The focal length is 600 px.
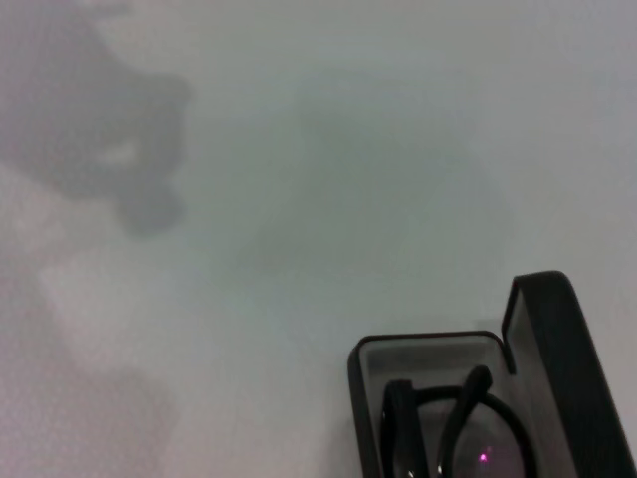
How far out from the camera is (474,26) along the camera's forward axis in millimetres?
353

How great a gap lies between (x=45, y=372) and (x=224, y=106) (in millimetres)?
135

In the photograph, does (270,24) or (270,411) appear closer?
(270,411)

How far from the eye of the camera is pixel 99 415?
19.9 cm

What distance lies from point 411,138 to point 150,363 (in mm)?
163

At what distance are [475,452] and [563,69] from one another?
0.241 m

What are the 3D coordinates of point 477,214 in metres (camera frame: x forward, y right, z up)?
(0.285, 0.072, 0.013)

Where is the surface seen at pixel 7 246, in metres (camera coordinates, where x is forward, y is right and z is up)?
(0.215, -0.112, -0.002)

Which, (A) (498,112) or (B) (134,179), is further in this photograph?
(A) (498,112)

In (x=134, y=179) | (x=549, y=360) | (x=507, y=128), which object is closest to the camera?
(x=549, y=360)

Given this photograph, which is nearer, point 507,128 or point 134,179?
point 134,179

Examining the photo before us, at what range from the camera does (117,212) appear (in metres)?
0.233

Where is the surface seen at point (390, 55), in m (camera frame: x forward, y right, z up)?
(0.320, 0.034, 0.098)

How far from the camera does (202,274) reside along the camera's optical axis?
232mm

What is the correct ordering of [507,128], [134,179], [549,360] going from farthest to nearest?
[507,128], [134,179], [549,360]

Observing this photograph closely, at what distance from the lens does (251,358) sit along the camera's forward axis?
0.222 meters

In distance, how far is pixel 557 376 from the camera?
0.178 meters

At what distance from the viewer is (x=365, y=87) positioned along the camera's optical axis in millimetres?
303

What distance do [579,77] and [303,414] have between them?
264 mm

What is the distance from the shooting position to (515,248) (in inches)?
11.10

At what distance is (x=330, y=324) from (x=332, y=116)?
0.346ft

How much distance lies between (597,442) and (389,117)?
0.595ft

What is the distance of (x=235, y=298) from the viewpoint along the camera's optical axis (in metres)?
0.231
